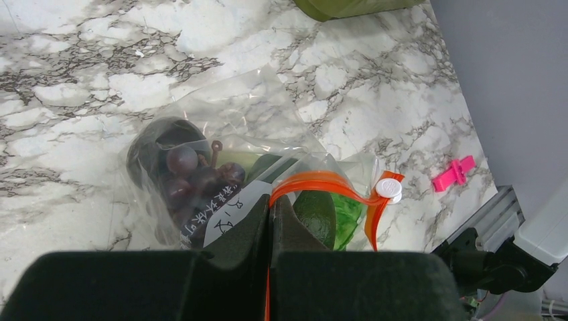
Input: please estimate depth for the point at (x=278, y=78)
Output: Its depth is about 0.395 m.
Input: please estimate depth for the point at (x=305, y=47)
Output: Its depth is about 0.429 m.
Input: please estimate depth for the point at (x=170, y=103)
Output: Its depth is about 0.314 m.
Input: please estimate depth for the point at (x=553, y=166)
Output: Its depth is about 0.606 m.
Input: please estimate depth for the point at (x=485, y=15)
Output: Its depth is about 0.610 m.
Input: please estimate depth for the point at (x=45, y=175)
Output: Its depth is about 0.248 m.
